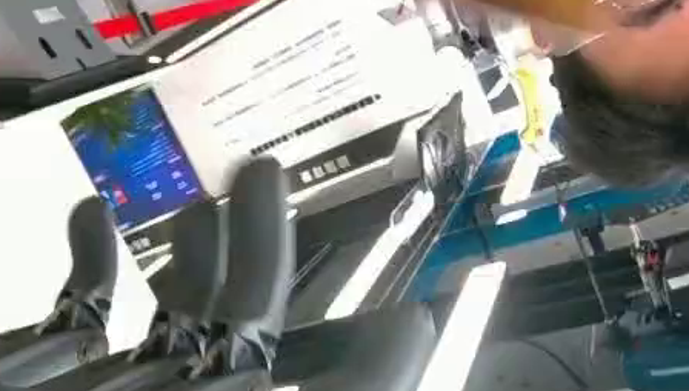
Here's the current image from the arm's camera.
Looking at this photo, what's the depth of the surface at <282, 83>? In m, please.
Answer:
6.57 meters
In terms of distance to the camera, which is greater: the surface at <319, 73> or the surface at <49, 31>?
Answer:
the surface at <319, 73>
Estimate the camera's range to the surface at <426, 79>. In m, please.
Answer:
6.34 meters
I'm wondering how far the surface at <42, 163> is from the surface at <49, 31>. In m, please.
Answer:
2.41 meters
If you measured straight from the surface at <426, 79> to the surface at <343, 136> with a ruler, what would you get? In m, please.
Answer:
0.94 meters
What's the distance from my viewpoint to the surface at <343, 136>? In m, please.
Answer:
6.61 meters
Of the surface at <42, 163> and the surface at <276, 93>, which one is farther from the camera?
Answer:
the surface at <276, 93>
